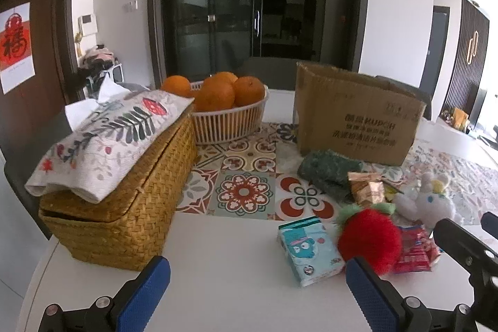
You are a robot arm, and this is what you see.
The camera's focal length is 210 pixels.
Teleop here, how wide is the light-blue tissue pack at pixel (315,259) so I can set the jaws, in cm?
The light-blue tissue pack at pixel (315,259) has a width of 5.3 cm.
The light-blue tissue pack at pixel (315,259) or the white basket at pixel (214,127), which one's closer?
Between the white basket at pixel (214,127) and the light-blue tissue pack at pixel (315,259), the one more in the foreground is the light-blue tissue pack.
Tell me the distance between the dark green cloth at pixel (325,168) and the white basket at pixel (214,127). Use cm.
The estimated distance from the white basket at pixel (214,127) to the dark green cloth at pixel (325,168) is 20.9 cm.
